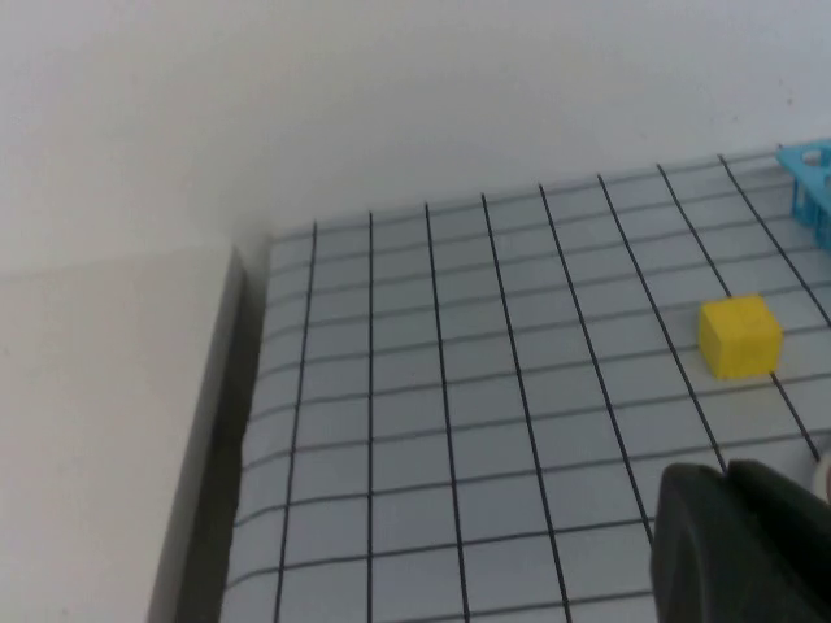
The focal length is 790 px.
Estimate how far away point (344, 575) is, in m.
0.449
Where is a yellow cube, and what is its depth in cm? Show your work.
Position in the image: (740, 334)
Edges: (699, 344), (780, 330)
Size in pixels = √((780 - 699)² + (344 - 330)²) = 82 px
True size ≈ 5.4 cm
Depth = focal length × true size / size in pixels = 790 × 5.4 / 82 = 52.0 cm
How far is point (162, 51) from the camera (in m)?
0.644
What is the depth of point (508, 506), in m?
0.467
